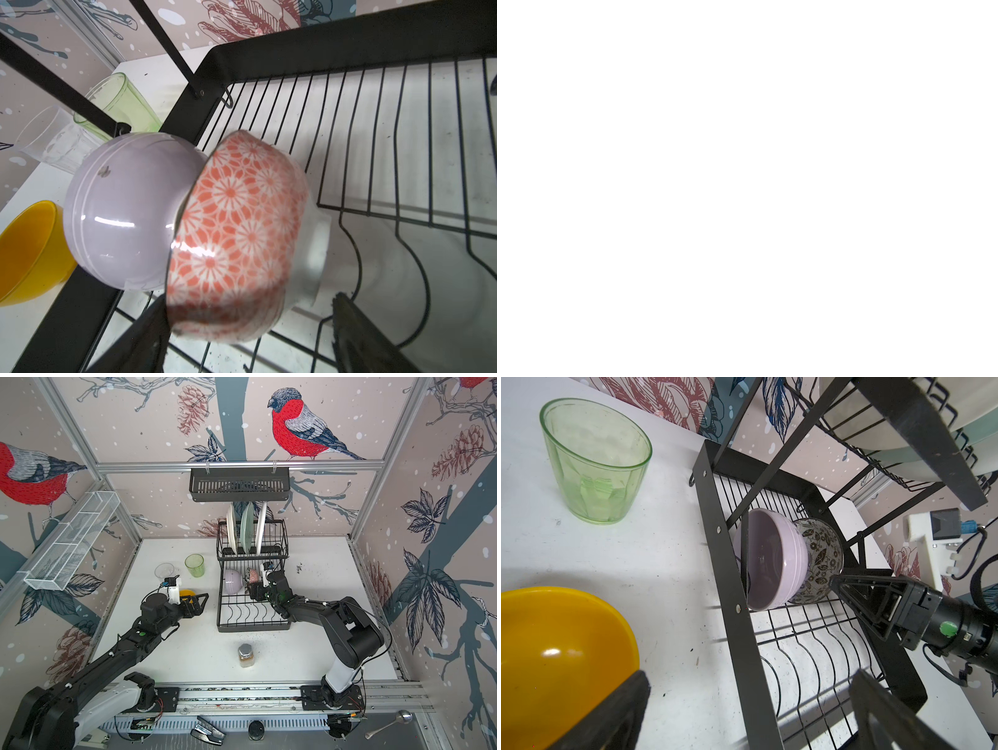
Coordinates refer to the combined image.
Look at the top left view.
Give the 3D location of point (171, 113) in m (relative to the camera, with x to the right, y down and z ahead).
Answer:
(-0.081, -0.073, 0.222)

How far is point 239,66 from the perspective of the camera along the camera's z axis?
0.265 metres

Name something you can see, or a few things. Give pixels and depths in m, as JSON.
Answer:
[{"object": "lilac bowl", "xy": [124, 213], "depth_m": 0.118}, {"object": "pink-patterned bowl", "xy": [238, 226], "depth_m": 0.073}]

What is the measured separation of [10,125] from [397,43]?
2.434 feet

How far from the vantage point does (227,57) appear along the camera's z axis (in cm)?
25.8

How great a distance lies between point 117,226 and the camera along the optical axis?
0.117 m

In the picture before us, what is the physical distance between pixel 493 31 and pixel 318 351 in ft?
0.846

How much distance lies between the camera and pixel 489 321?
0.117 metres

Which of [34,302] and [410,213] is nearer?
[410,213]

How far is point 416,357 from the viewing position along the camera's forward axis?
121 millimetres

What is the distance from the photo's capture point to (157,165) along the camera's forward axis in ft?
0.423

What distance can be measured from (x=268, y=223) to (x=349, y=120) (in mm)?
171

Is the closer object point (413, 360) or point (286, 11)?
point (413, 360)

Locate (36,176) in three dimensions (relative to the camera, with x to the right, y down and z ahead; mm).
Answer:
(-456, -20, 458)

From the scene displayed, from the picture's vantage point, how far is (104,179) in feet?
0.397

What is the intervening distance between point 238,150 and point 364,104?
17.5 cm

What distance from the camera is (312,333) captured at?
0.476ft

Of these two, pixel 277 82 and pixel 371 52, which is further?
pixel 277 82
